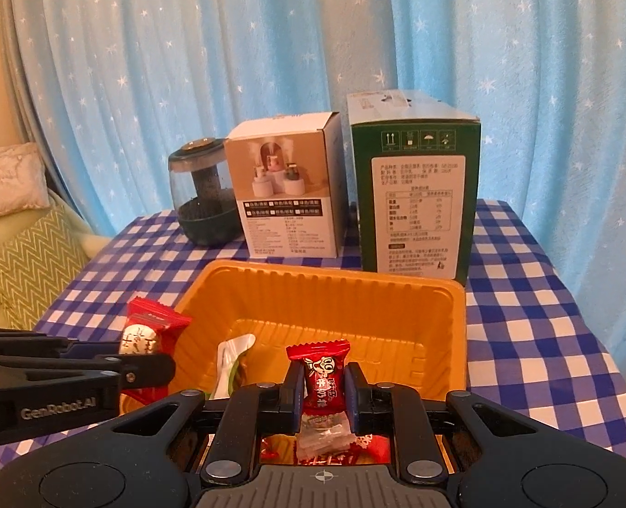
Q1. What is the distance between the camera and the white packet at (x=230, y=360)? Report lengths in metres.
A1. 0.311 metres

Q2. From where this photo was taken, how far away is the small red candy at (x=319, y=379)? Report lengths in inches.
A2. 5.2 inches

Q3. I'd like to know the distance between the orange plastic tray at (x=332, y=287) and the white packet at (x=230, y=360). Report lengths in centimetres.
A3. 12.3 centimetres

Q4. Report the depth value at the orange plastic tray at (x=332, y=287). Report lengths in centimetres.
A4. 33.5 centimetres

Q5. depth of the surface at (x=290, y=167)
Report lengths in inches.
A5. 16.7 inches

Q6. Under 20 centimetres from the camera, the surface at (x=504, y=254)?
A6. No

